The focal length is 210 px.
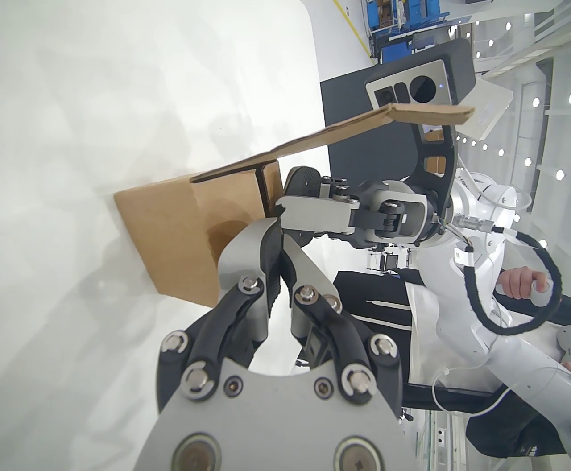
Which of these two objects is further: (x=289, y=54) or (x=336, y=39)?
(x=336, y=39)

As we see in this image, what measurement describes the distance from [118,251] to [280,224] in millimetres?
108

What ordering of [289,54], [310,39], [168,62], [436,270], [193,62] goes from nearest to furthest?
[168,62], [193,62], [436,270], [289,54], [310,39]

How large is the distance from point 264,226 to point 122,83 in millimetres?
138

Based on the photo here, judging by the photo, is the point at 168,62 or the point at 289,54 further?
the point at 289,54

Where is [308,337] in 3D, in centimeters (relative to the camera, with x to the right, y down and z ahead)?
(1.2, 4.0, 8.5)

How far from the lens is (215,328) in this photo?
73 mm

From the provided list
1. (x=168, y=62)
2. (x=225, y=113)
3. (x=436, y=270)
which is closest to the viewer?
(x=168, y=62)

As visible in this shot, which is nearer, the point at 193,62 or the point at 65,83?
the point at 65,83

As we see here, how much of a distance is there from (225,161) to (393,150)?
915mm

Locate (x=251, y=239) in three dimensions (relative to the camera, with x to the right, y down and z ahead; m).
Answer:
(-0.013, 0.001, 0.105)

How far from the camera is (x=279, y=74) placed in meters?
0.299

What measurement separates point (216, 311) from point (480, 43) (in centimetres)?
837.3

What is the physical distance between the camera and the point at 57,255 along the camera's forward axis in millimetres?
110

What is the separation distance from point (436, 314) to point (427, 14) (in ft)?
24.038

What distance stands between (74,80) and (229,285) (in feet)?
0.486

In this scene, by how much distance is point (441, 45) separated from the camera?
0.116m

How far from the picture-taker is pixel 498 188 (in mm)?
209

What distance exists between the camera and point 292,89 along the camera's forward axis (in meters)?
0.334

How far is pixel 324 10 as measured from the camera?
234.8 centimetres

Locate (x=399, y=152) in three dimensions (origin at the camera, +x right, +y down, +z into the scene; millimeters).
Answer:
(514, -363, 886)

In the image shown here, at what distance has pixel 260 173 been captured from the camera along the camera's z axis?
130 mm

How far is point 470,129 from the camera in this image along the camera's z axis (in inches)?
32.26
